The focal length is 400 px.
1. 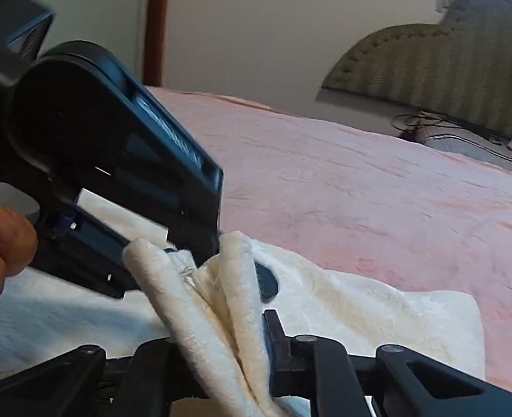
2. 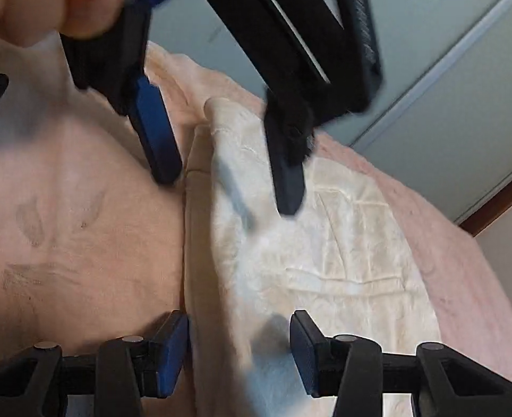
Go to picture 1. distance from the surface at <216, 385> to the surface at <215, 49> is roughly 173.5 centimetres
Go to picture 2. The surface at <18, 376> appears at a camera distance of 7.3 centimetres.
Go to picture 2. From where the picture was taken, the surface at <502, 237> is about 147.4 centimetres away.
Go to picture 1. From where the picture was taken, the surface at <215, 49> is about 164.7 centimetres away.
